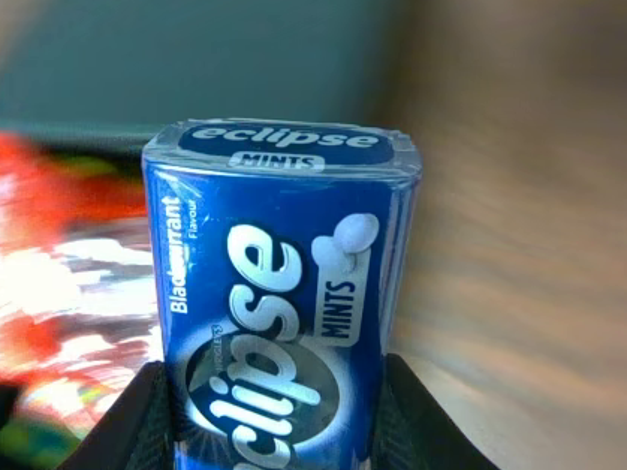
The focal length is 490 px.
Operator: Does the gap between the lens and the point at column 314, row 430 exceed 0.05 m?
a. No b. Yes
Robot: b
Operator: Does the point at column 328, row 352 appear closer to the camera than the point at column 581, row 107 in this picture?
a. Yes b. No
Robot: a
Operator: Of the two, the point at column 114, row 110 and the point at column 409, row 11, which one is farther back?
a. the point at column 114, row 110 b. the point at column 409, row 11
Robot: b
